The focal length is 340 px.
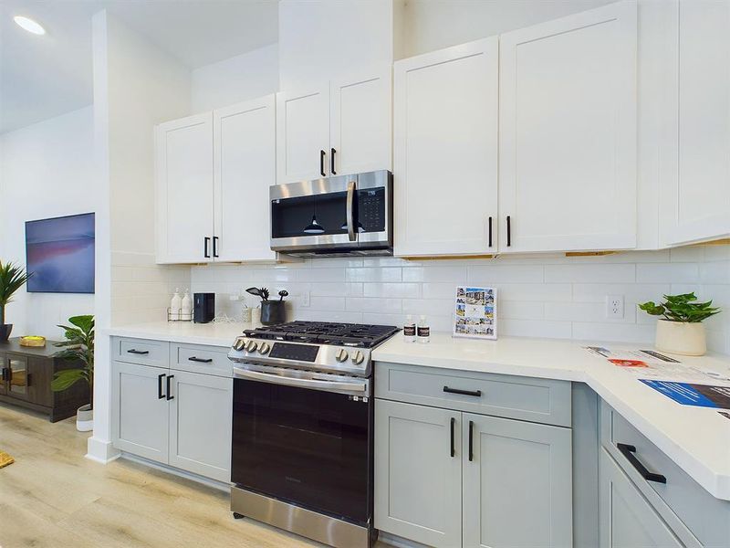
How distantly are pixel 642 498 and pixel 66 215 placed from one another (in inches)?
199

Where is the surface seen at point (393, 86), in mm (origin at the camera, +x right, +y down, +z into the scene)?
(161, -1051, 1891)

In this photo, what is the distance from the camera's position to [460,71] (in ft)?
5.74

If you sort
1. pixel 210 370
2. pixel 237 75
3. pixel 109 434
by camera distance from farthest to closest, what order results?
1. pixel 237 75
2. pixel 109 434
3. pixel 210 370

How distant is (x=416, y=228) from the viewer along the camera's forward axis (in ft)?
6.09

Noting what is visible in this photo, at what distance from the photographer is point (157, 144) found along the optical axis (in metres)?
2.64

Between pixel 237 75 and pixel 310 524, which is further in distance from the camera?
pixel 237 75

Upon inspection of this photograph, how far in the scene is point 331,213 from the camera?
1.99 m

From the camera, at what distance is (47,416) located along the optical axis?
309cm

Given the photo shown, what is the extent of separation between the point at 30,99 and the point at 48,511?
382 centimetres

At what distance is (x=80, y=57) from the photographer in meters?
2.81

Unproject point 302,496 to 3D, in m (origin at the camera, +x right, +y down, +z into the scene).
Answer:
(-0.31, 1.09, 1.66)

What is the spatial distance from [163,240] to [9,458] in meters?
1.81

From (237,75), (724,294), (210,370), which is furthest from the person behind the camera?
(237,75)

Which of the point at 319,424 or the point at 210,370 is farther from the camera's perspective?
the point at 210,370

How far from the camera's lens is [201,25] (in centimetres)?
246

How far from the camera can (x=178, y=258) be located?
8.45 ft

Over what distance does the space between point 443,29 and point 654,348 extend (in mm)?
2168

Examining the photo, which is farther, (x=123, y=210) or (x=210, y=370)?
(x=123, y=210)

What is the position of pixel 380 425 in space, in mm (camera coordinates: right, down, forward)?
(74, 695, 1554)

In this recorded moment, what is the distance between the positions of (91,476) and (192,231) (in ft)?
5.65

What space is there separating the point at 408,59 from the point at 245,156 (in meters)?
1.20

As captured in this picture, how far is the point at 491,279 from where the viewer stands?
6.59 feet
